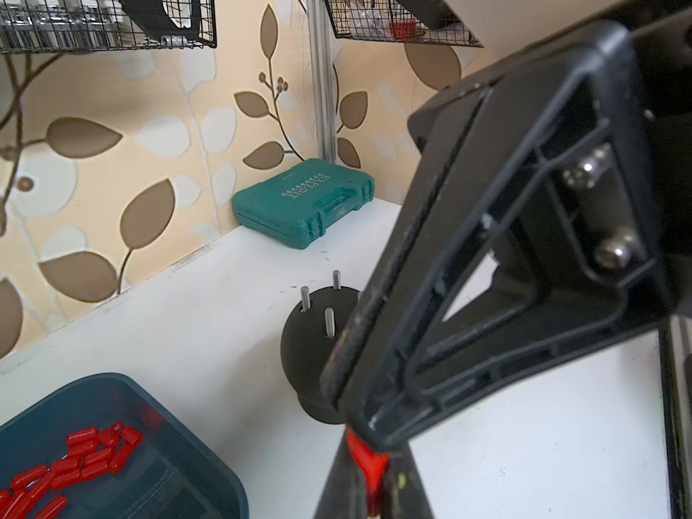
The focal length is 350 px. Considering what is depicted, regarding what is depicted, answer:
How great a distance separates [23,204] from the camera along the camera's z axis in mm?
466

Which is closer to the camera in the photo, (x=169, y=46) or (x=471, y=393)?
(x=471, y=393)

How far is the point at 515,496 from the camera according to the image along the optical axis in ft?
1.040

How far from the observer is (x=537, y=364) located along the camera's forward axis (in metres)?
0.087

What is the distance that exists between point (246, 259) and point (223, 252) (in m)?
0.050

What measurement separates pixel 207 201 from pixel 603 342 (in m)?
0.678

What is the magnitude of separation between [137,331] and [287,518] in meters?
0.320

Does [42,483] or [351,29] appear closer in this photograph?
[42,483]

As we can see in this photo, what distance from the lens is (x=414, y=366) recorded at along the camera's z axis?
0.080 m

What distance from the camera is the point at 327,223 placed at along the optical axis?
67.0 cm

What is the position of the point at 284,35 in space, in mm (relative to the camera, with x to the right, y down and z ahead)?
(-121, -422, 693)

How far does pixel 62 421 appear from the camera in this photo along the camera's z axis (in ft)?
1.189

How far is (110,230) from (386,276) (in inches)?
23.35

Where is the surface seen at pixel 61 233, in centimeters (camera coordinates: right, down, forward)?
(-38.2, -3.5, 50.7)

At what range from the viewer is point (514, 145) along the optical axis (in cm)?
7.0

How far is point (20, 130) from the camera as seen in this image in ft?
1.449
